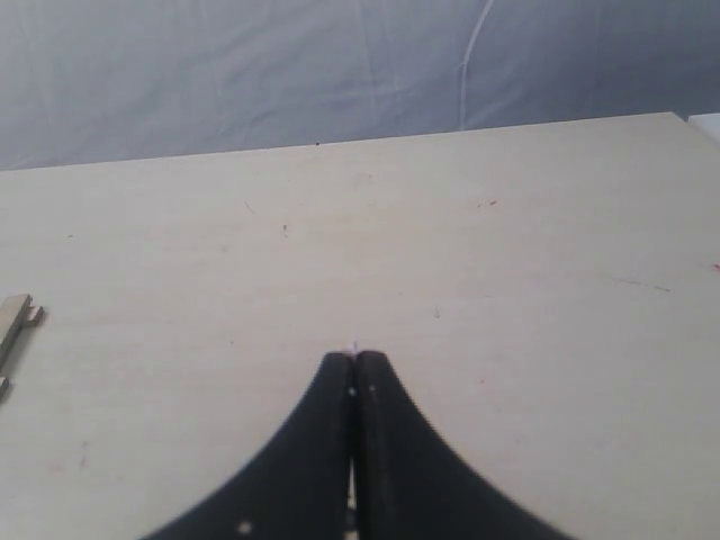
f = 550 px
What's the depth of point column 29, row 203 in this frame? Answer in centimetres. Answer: 62
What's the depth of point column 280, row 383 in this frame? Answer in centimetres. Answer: 36
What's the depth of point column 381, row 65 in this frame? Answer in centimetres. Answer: 76
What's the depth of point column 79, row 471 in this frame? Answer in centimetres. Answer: 32
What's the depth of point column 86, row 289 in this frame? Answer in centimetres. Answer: 47
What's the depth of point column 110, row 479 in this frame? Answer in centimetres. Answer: 32
